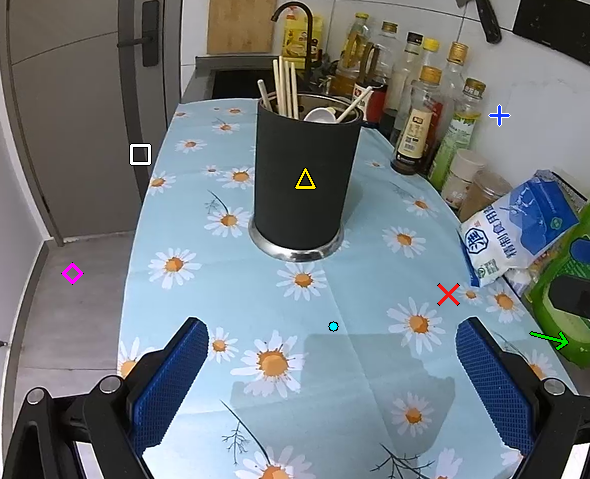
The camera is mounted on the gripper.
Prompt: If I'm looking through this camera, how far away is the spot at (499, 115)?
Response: I'd estimate 15.3 inches.

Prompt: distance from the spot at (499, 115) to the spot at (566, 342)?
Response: Just about 14.1 inches.

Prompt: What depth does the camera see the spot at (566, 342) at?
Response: It's about 9.9 inches away.

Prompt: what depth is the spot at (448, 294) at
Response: Approximately 13.0 inches.

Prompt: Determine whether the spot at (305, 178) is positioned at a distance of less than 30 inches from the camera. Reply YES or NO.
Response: YES

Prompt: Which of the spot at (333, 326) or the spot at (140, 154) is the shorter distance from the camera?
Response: The spot at (333, 326), it seems.

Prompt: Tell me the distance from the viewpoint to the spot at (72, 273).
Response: That's 53.1 inches.

